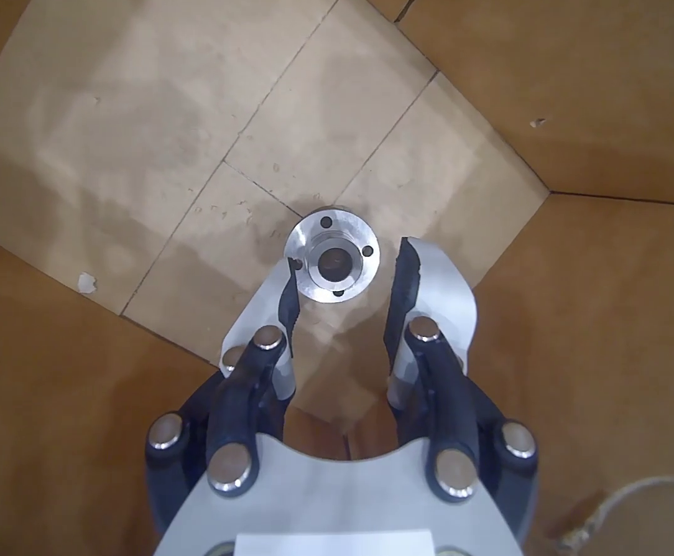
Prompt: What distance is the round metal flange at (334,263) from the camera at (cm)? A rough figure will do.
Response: About 17 cm from the camera.

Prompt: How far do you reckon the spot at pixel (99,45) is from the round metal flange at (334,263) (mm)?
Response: About 156 mm.

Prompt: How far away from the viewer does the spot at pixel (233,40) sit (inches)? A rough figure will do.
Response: About 5 in.

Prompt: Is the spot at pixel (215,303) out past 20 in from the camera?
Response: no

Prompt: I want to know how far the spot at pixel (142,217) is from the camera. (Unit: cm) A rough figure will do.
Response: Maybe 16 cm.

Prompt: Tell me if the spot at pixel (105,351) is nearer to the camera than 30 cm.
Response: yes

